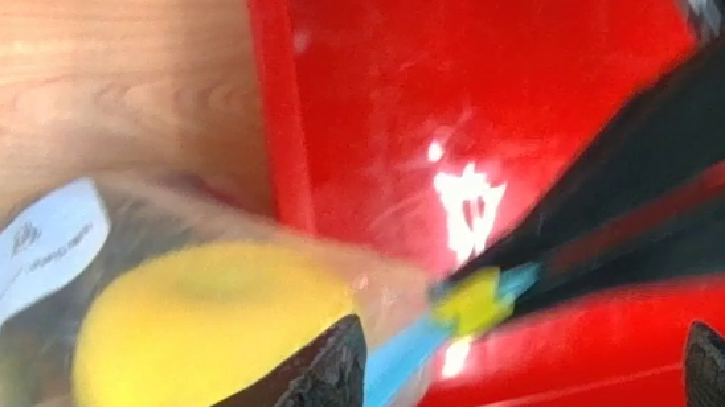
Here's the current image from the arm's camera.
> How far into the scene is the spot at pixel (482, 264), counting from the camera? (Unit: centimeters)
Around 17.7 cm.
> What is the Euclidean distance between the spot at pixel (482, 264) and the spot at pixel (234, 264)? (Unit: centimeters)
Around 7.5 cm.
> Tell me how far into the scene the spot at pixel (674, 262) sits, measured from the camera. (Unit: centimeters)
Around 15.4 cm.
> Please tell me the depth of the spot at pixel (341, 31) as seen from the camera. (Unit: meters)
Around 0.403 m.
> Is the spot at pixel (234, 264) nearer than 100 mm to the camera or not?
No.
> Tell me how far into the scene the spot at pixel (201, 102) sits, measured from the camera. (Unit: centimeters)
Around 39.5 cm.
